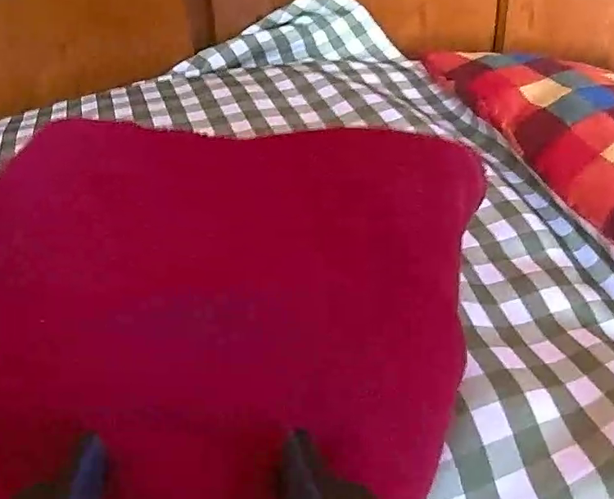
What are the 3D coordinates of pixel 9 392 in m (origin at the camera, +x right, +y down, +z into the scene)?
(-0.082, 0.039, 0.119)

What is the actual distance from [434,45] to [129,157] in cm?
42.9

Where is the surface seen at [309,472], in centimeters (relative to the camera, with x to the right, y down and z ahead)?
(0.2, 4.5, 9.6)

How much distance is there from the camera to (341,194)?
7.73 inches

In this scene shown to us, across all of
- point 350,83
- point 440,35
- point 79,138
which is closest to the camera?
point 79,138

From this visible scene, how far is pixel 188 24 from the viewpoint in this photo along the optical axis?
449mm

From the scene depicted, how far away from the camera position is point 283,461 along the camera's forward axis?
4.28 inches

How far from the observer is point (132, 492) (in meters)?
0.104

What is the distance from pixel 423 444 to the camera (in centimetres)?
12.8

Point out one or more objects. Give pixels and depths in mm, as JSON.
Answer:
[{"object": "bedcover", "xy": [584, 396], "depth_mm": 163}]

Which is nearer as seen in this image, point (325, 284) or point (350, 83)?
point (325, 284)

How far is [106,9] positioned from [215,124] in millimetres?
203

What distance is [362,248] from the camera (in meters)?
0.175

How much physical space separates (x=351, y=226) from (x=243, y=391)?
0.077 metres

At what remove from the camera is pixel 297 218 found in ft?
0.605

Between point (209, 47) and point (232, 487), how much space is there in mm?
436

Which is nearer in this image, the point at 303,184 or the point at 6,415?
the point at 6,415

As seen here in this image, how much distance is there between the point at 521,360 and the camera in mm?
176
